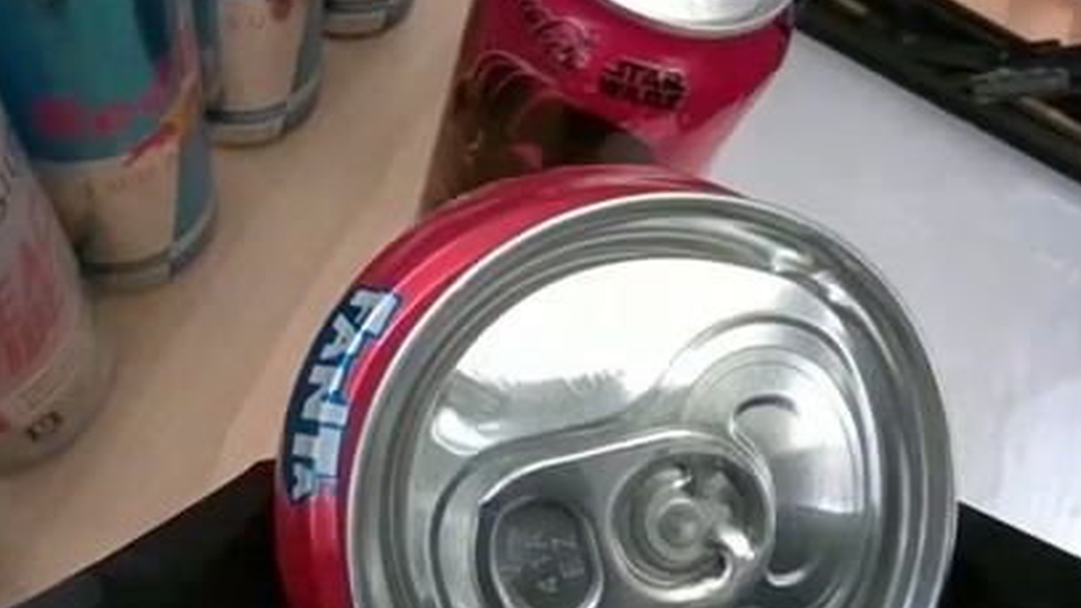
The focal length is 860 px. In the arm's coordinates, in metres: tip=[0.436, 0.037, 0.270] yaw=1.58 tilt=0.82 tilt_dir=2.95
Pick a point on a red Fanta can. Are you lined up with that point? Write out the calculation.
Red Fanta can: at (641, 497)
Where the gripper would land if lowered vertically: (544, 495)
Gap right in the image ≈ -0.001 m
Gap up in the image ≈ -0.009 m
Image right, in the arm's axes = (cos(yaw), sin(yaw)) = (cos(1.58), sin(1.58)) = (-0.009, 1.000)
Image up, in the arm's axes = (-sin(yaw), cos(yaw)) = (-1.000, -0.009)
Move = gap right · image right + gap up · image up = -0.001 · (-0.009, 1.000) + (-0.009) · (-1.000, -0.009) = (0.009, -0.001) m
Goal = tip + move = (0.436, 0.037) + (0.009, -0.001) = (0.445, 0.036) m
Distance to move = √(0.009² + (-0.001)²) = 0.009 m
Lined up (within 0.02 m)? 0.009 < 0.02, so yes
